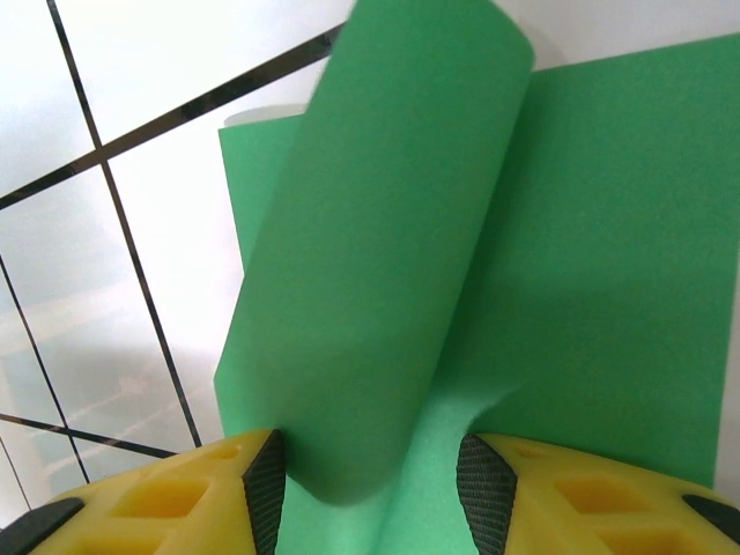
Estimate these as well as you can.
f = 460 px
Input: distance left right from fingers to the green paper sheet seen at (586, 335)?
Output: 3.3cm to the right
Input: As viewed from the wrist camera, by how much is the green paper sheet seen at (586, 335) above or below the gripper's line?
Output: 3.2cm up
